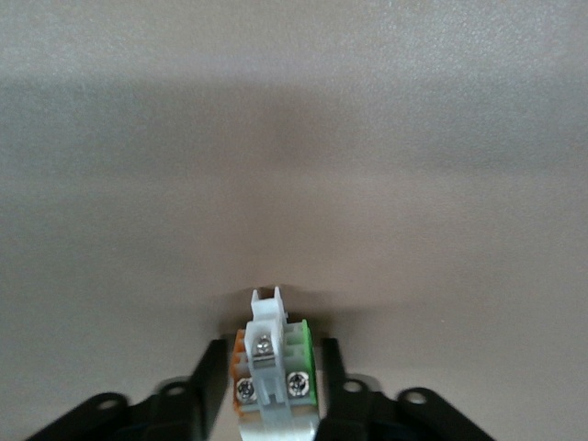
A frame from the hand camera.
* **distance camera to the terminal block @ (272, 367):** 117 millimetres.
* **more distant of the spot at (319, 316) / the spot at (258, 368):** The spot at (319, 316).
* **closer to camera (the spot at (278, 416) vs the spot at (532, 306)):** The spot at (278, 416).
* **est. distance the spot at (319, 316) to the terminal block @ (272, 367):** 38 millimetres.
